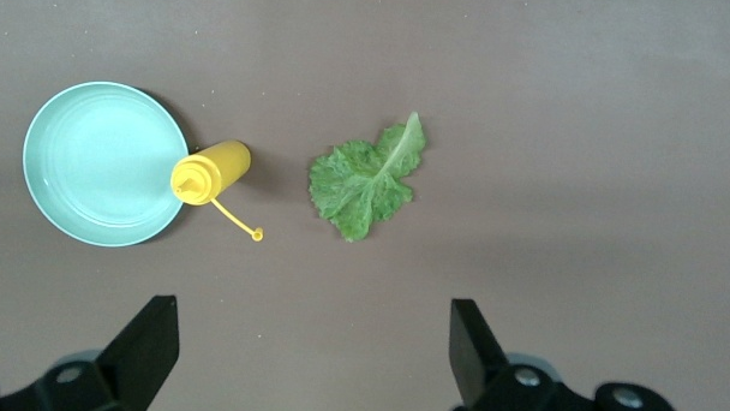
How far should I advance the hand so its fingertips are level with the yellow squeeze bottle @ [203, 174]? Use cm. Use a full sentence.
To be level with the yellow squeeze bottle @ [203, 174], the gripper must still advance 25.9 cm.

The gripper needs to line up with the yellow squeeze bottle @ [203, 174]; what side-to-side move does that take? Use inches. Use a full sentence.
Taken left-right from the claw, the yellow squeeze bottle @ [203, 174] is located 4.7 in left.

